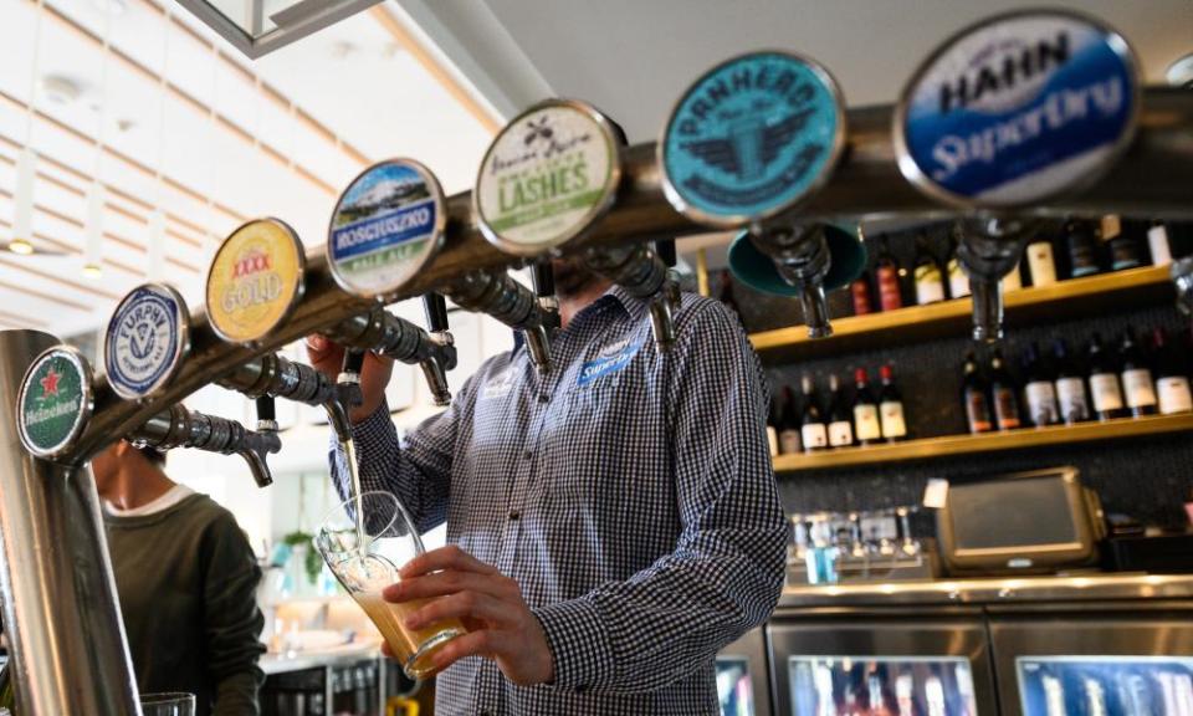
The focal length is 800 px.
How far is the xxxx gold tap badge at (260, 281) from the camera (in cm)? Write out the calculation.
Endpoints: (256, 218), (256, 341)
True span: about 7.6 cm
Apparent span = 341 - 218 = 123 px
Distance from the camera = focal length * true span / apparent span = 800 * 7.6 / 123 = 49.4 cm
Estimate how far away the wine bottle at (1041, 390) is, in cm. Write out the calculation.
Endpoints: (1032, 342), (1045, 426)
True span: about 28.6 cm
Apparent span = sqrt((1045 - 1032)^2 + (426 - 342)^2) = 85 px
Distance from the camera = focal length * true span / apparent span = 800 * 28.6 / 85 = 269.2 cm
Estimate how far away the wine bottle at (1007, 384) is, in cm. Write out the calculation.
Endpoints: (997, 347), (1010, 429)
True span: about 28.6 cm
Apparent span = sqrt((1010 - 997)^2 + (429 - 347)^2) = 83 px
Distance from the camera = focal length * true span / apparent span = 800 * 28.6 / 83 = 275.7 cm
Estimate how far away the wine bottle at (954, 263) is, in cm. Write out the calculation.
Endpoints: (956, 230), (965, 297)
True span: about 24.4 cm
Apparent span = sqrt((965 - 956)^2 + (297 - 230)^2) = 68 px
Distance from the camera = focal length * true span / apparent span = 800 * 24.4 / 68 = 287.1 cm
